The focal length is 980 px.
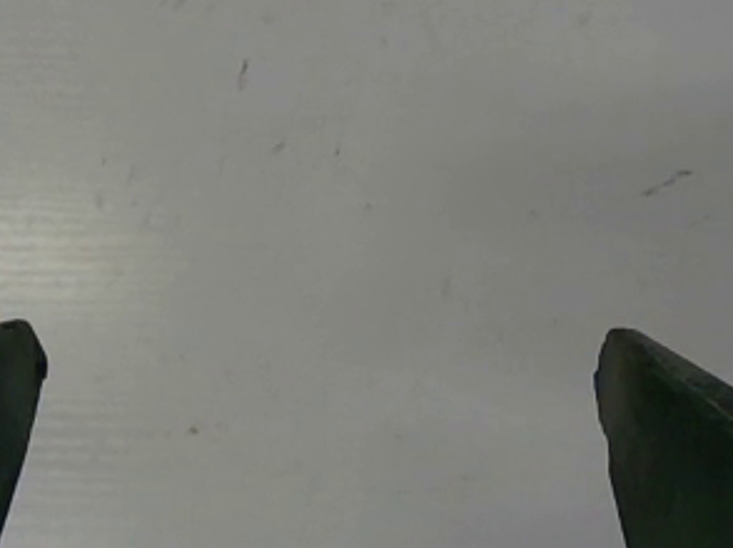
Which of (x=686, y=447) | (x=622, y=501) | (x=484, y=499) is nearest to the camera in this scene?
(x=686, y=447)

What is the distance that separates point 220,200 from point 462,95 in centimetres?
9.1

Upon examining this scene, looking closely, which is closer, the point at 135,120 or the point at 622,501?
the point at 622,501

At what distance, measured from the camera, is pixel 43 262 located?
1.082 ft

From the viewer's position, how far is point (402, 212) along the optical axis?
13.11 inches

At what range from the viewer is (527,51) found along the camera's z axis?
33.9 centimetres

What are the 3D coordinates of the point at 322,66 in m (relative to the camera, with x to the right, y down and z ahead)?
(-0.015, -0.073, 0.337)

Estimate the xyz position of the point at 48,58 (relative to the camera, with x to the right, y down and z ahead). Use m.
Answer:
(-0.111, -0.075, 0.336)

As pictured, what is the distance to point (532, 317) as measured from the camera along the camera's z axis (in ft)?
1.084

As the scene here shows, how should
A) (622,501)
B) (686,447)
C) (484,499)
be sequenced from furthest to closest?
(484,499) → (622,501) → (686,447)

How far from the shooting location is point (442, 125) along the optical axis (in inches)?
13.23

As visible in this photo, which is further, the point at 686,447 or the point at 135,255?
the point at 135,255

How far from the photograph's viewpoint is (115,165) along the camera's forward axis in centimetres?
33.3

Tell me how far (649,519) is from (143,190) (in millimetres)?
243

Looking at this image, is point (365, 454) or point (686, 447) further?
point (365, 454)

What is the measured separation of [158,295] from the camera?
329 mm

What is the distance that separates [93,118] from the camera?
33.5 centimetres

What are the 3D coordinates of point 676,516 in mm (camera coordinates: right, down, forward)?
(36, 28, 115)

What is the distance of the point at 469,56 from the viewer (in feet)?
1.110

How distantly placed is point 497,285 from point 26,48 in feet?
0.600

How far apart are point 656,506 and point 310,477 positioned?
21.3 cm

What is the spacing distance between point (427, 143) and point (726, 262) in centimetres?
10.9

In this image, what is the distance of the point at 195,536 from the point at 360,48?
0.173m
